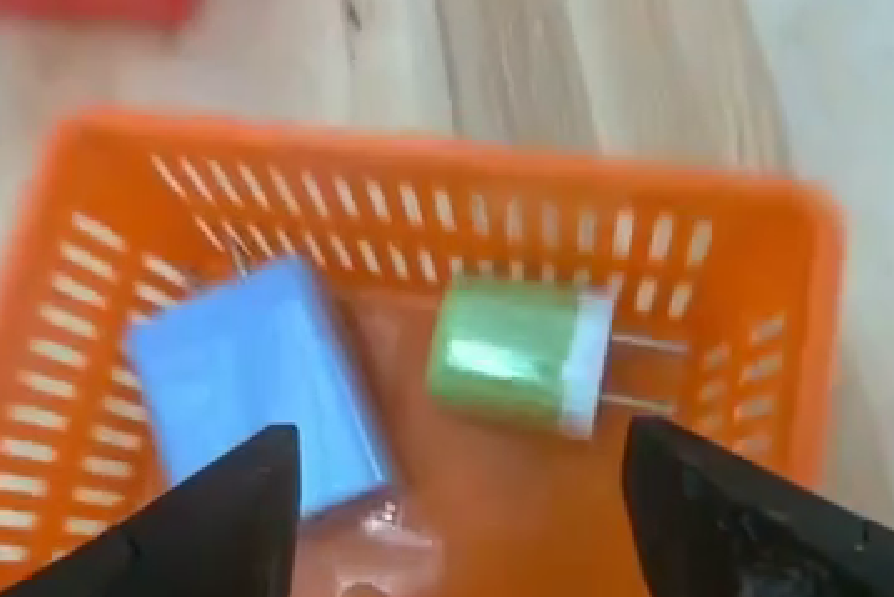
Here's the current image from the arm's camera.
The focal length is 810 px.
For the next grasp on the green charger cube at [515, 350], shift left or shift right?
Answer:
right
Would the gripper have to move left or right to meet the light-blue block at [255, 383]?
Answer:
left
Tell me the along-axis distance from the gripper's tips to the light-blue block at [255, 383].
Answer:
approx. 0.060 metres
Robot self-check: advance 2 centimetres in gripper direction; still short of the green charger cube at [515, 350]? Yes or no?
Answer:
yes
